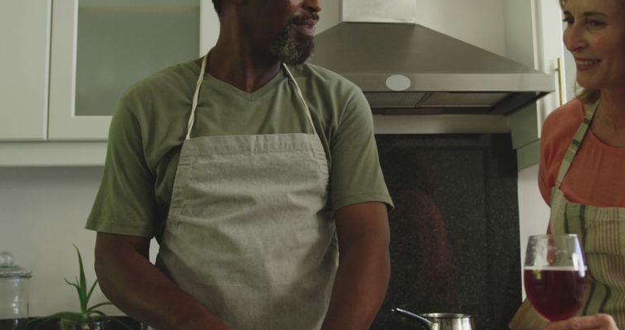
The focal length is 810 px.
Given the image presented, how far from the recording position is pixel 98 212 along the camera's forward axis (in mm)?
1218

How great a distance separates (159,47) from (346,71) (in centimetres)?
57

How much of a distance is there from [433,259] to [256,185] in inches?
55.9

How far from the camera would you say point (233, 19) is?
1315 millimetres

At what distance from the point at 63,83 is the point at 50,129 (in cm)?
13

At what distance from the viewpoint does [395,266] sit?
99.3 inches

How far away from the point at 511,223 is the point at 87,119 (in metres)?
1.31

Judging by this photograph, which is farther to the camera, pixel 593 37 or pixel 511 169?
pixel 511 169

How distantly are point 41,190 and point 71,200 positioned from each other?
0.32ft

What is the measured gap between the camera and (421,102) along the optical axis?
241cm

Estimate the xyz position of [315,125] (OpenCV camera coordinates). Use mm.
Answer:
(5, -62, 1258)

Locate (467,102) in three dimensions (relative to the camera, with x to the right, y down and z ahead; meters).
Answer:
(0.47, -0.19, 2.43)

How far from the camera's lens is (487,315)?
2528mm

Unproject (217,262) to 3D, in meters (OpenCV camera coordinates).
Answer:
(-0.14, 0.14, 1.18)

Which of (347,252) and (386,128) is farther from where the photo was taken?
(386,128)

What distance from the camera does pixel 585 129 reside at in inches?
49.9

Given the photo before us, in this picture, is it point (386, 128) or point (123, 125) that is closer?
point (123, 125)

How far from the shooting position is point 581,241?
119 centimetres

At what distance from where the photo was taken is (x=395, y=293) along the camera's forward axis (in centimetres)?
252

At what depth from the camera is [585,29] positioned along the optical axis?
1158 mm

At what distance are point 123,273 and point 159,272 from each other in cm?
5
